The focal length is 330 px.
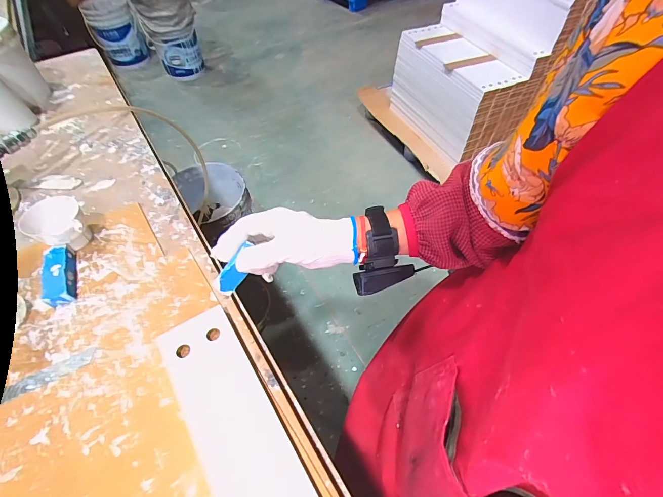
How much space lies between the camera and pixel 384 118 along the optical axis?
172.1 cm

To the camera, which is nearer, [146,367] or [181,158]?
[146,367]

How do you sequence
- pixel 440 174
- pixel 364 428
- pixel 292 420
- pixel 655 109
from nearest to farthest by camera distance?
pixel 655 109, pixel 292 420, pixel 364 428, pixel 440 174

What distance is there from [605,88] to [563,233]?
7.4 centimetres

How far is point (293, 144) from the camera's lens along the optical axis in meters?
1.84

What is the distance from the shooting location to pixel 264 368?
34.2cm

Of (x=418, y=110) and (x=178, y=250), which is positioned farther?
(x=418, y=110)

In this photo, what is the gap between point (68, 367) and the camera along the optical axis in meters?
0.34

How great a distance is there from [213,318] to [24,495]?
20.4 centimetres

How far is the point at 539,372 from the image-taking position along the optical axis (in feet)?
0.58

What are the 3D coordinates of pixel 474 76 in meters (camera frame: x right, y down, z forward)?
(0.566, -0.680, 1.292)

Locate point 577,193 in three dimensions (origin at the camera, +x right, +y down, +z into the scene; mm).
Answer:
(132, -29, 175)

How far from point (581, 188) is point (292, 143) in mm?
1795

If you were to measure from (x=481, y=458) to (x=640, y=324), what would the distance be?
137 mm

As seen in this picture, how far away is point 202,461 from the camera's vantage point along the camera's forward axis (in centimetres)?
29.0

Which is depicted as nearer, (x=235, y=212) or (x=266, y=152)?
(x=235, y=212)

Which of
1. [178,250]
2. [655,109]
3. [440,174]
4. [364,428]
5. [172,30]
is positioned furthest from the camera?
[172,30]

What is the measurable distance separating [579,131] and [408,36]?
162.5 cm

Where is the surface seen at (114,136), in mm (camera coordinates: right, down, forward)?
(-388, -200, 583)

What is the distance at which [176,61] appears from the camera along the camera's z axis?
2.24 metres

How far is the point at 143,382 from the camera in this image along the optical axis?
0.33 m

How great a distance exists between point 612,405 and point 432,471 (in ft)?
0.59

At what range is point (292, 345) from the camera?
115.0 centimetres
